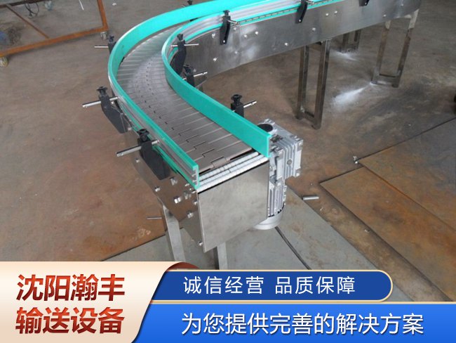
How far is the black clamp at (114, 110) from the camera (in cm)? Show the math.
Edge pixels: (97, 88), (125, 132)
Physical size ≈ 15.1 cm
Size in pixels = √((125 - 97)² + (132 - 88)²) = 52 px
Focal length ≈ 360 px
Depth = focal length × physical size / size in pixels = 360 × 15.1 / 52 = 104.5 cm
